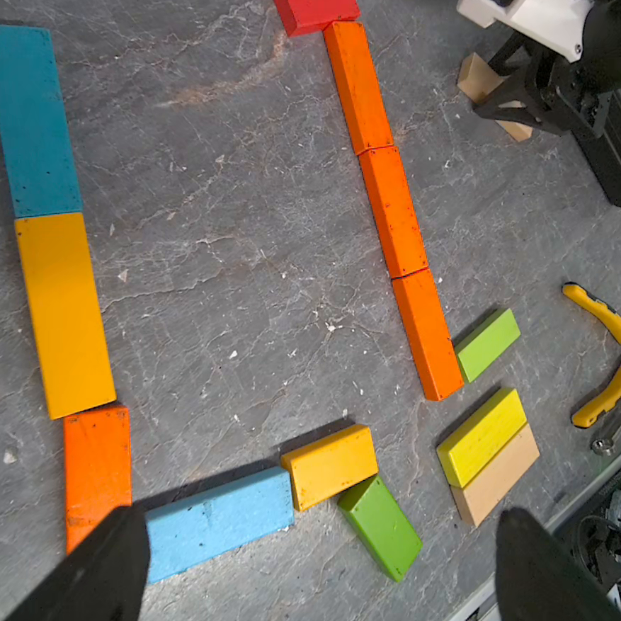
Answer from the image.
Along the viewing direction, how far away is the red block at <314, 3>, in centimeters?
33
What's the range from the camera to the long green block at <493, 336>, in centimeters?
39
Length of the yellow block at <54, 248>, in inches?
4
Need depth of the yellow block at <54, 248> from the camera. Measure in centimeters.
23
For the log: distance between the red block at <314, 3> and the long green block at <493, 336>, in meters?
0.27
